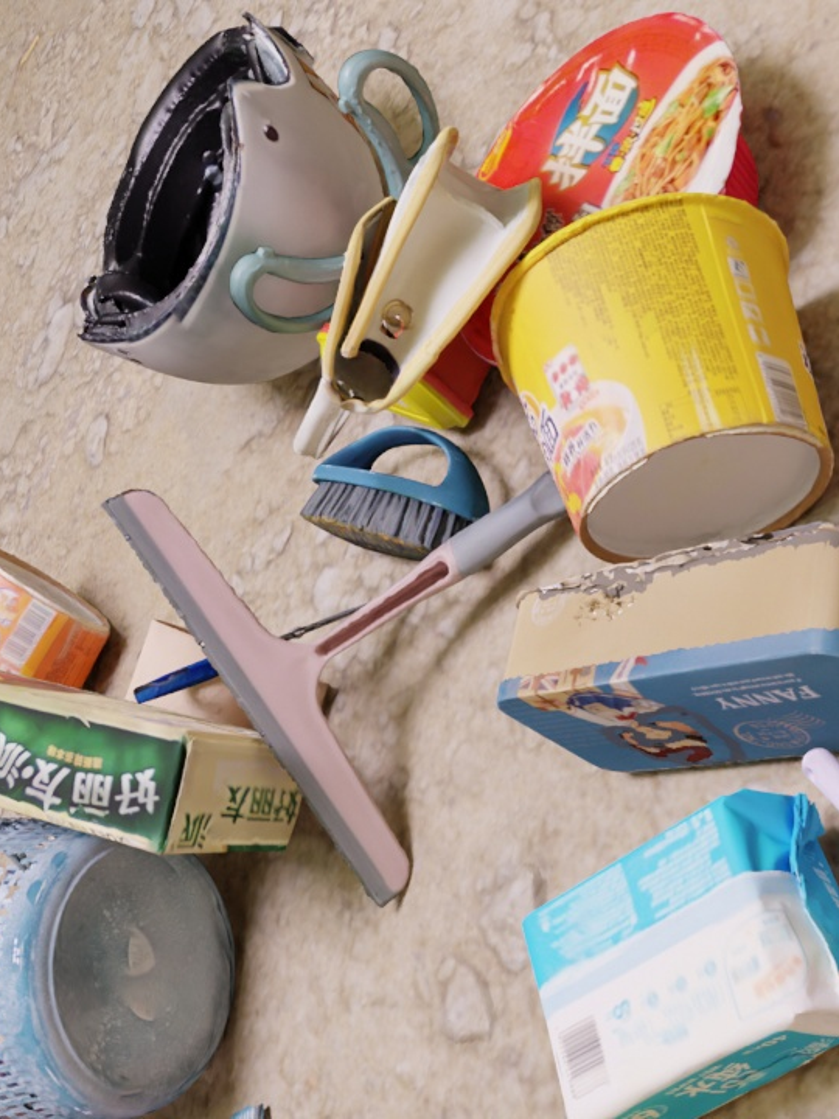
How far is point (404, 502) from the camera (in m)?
0.769
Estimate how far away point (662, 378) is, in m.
0.553
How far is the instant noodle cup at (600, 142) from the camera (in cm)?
72.4
